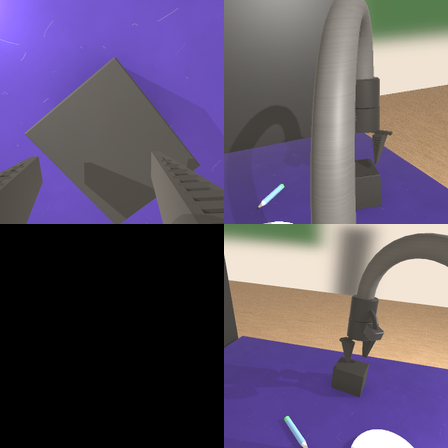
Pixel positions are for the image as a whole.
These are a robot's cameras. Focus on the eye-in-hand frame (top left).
1. I want to know how far the spot at (25, 18) is from the box at (109, 141). (in mm) No need to be exact. Say it as you would aloud.
One hundred thirty millimetres.
2. I want to know how far the spot at (126, 163) is from the spot at (195, 55). (in mm) No need to be exact. Say it as you would aloud.
One hundred twenty-two millimetres.
3. I want to know how far the spot at (64, 83) is from the spot at (79, 152). (in mm) No need to be exact. Say it as you would aloud.
Eighty-three millimetres.
4. I want to know how far the spot at (176, 156) is from the spot at (22, 17). (in mm) No need to be exact. Say it as you would aloud.
One hundred sixty-four millimetres.
5. How far is the box at (109, 141) from me, looking through this camera, in mm? No need to be exact. Say it as you would aloud.
One hundred twenty-one millimetres.
6. Need depth of the spot at (195, 55) from the camera. (in mm) No need to be exact. Say it as you would aloud.
One hundred eighty-three millimetres.
7. How far away does the spot at (176, 156) sit from the point where this was shot, in mm? No need to be exact. Say it as you would aloud.
One hundred twenty-five millimetres.
